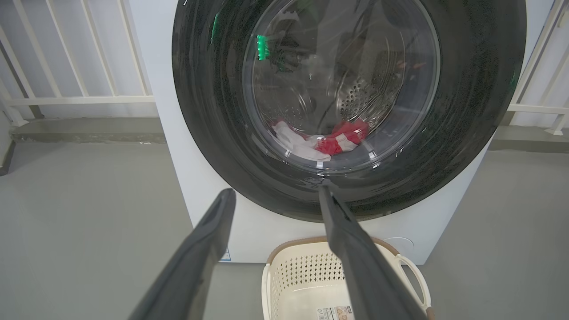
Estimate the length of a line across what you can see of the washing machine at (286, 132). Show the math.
Physical size ≈ 51.2 cm
Edge pixels: (164, 132), (493, 132)
Size in the image = 493 − 164 = 329 px
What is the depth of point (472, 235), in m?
0.635
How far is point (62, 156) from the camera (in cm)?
105.2
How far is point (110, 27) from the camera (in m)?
0.879
